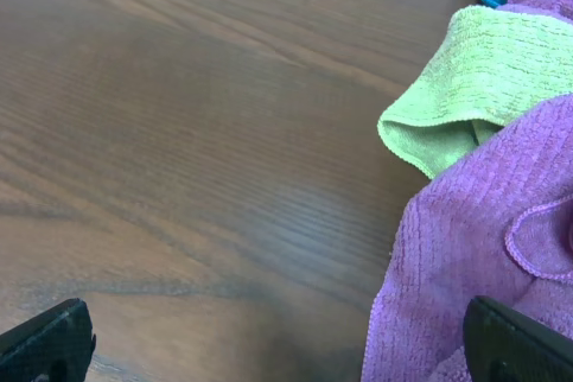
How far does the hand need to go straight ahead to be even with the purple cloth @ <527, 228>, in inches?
Measured along the approach axis, the fingertips are short of the purple cloth @ <527, 228> by 4.3 in.
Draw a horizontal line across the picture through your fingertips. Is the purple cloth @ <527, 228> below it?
No.
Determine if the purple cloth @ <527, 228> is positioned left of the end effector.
No
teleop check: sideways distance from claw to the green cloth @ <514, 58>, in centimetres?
The side-to-side move that centers the gripper on the green cloth @ <514, 58> is 14.5 cm right.
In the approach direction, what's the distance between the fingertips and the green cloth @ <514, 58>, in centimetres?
The forward offset of the green cloth @ <514, 58> from the gripper's fingertips along the tool axis is 17.0 cm.
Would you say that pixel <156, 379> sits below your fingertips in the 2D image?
Yes.
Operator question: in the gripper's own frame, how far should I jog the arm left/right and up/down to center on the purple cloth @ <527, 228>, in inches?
To line the gripper up with the purple cloth @ <527, 228> in its own frame, it should move 5.4 in right and 1.4 in down.
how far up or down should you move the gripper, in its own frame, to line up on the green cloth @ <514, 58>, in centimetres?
For the arm to point straight at the green cloth @ <514, 58>, its up/down shift in the end effector's frame is 4.6 cm up.
